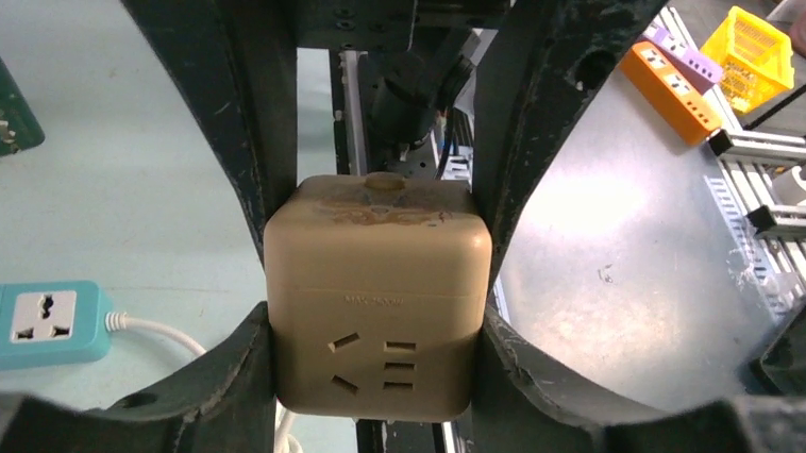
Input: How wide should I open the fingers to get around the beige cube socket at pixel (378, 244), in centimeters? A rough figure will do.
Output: about 5 centimeters
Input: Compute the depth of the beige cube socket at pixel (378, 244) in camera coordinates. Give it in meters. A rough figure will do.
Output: about 0.11 meters
